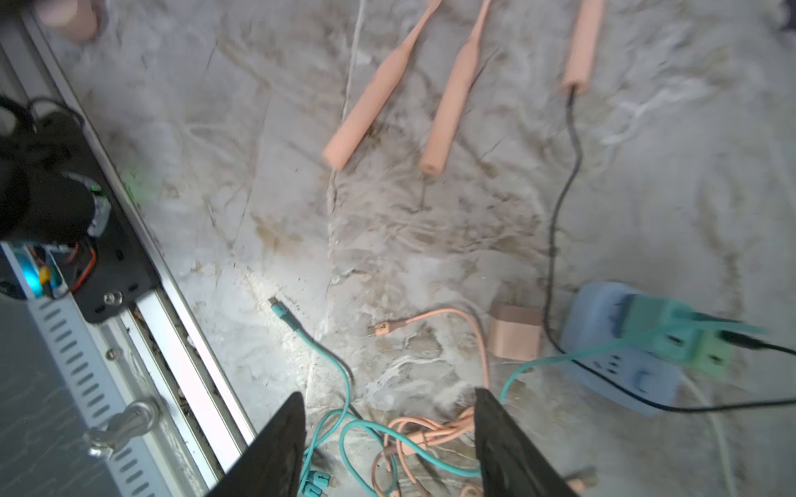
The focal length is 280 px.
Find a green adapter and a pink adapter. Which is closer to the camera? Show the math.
Green adapter: pixel (663, 326), depth ≈ 21.4 cm
Pink adapter: pixel (514, 334), depth ≈ 25.6 cm
Comparison: 21.4 < 25.6
Closer to the camera: green adapter
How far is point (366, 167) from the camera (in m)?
0.293
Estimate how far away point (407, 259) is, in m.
0.285
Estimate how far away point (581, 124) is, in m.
0.303
